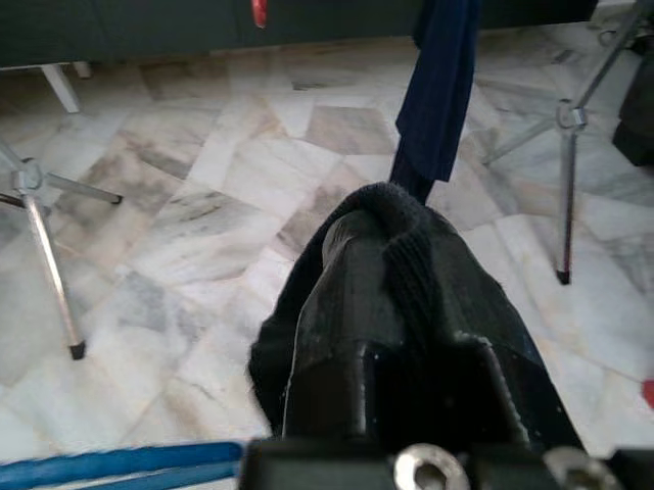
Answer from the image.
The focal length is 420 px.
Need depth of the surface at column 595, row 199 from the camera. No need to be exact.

About 1.08 meters.

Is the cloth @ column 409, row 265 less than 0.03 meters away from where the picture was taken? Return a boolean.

False

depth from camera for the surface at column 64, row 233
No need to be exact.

The depth is 1.02 meters.

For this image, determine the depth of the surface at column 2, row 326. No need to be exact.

Looks like 0.87 meters.

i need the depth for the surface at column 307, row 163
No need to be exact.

The depth is 1.17 meters.

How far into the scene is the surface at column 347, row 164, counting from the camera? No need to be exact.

The depth is 1.17 meters.

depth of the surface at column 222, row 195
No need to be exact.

The camera is 1.09 meters from the surface at column 222, row 195.

